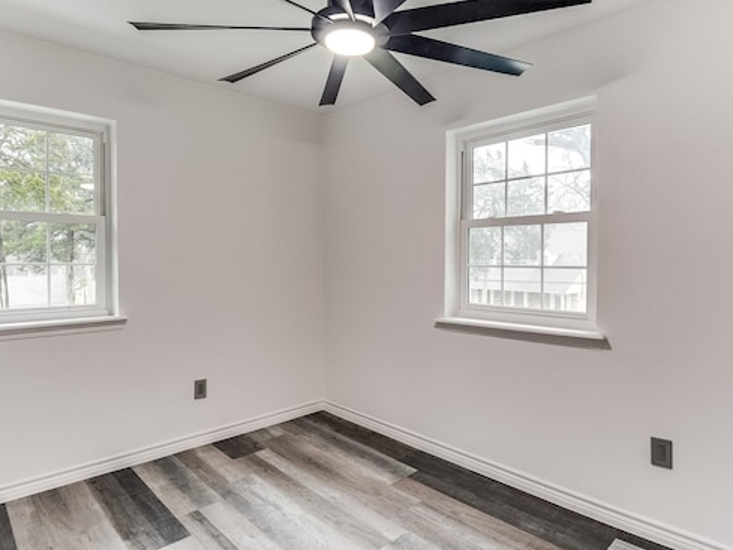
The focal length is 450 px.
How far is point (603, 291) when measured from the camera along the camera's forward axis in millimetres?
2217

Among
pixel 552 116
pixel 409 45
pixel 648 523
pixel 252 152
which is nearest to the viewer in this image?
pixel 409 45

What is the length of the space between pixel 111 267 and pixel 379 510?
2108 millimetres

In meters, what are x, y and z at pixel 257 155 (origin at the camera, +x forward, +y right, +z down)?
(3.31, -0.81, -0.88)

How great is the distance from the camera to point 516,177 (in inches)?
104

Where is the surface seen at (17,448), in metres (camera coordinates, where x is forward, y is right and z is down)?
(2.34, -1.86, 0.93)

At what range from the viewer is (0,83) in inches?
90.3

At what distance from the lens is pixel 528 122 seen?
257 cm

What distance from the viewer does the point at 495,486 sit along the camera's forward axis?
8.27 ft

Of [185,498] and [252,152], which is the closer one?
[185,498]

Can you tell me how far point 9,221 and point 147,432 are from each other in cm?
146

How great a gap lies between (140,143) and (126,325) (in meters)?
1.12

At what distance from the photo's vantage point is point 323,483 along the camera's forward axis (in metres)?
2.53

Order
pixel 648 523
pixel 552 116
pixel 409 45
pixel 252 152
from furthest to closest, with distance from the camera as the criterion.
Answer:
pixel 252 152 → pixel 552 116 → pixel 648 523 → pixel 409 45

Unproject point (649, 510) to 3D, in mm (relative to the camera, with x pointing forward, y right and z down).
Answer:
(2058, 1293, 1077)

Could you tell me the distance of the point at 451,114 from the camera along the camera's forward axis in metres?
2.80

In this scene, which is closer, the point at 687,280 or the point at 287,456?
the point at 687,280

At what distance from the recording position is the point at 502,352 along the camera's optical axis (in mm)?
2581

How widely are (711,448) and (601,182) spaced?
1.27 metres

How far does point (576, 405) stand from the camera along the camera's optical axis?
2.29 meters

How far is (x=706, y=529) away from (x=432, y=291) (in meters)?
1.75

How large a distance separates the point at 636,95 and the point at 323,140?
228 cm

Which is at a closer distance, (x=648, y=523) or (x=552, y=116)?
(x=648, y=523)
